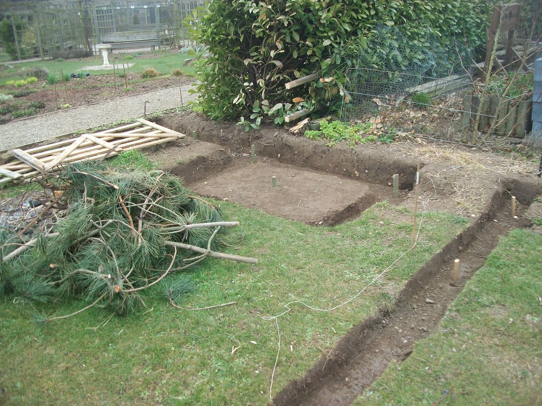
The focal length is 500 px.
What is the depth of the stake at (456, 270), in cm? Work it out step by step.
Edge pixels: (457, 258), (455, 282)
True span ≈ 15.0 cm
Span in the image = √((457 - 455)² + (282 - 258)²) = 24 px
Distance = focal length × true span / span in the image = 500 × 15.0 / 24 = 312.5 cm
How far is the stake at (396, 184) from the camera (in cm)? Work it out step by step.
Edge pixels: (395, 173), (395, 198)
True span ≈ 24.0 cm
Span in the image = 198 - 173 = 25 px
Distance = focal length × true span / span in the image = 500 × 24.0 / 25 = 480.0 cm
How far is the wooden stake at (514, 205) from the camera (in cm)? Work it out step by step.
Edge pixels: (513, 195), (513, 218)
True span ≈ 18.9 cm
Span in the image = 218 - 195 = 23 px
Distance = focal length × true span / span in the image = 500 × 18.9 / 23 = 410.9 cm
